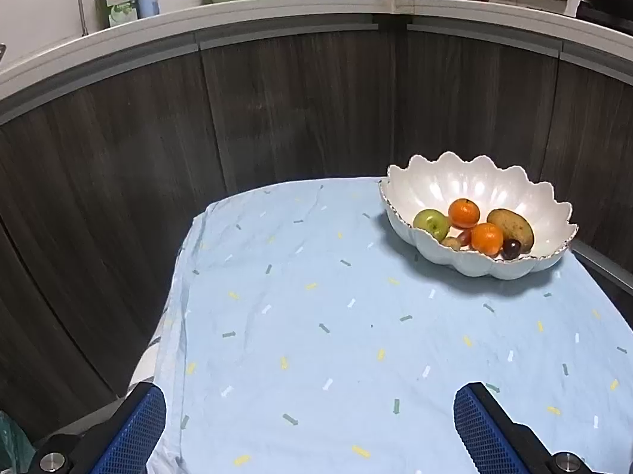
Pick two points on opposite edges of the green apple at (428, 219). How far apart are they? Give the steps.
Physical span: about 4.7 cm
Edges: (417, 213), (448, 232)
Span in the image = sqrt((448 - 417)^2 + (232 - 213)^2) = 36 px
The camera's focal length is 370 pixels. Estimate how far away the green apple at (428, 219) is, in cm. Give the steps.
Depth = focal length * physical span / span in the image = 370 * 4.7 / 36 = 48.3 cm
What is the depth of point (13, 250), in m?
0.46
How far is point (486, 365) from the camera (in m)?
0.33
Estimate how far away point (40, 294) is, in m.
0.53
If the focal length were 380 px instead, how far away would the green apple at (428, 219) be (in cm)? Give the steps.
Depth = focal length * physical span / span in the image = 380 * 4.7 / 36 = 49.6 cm
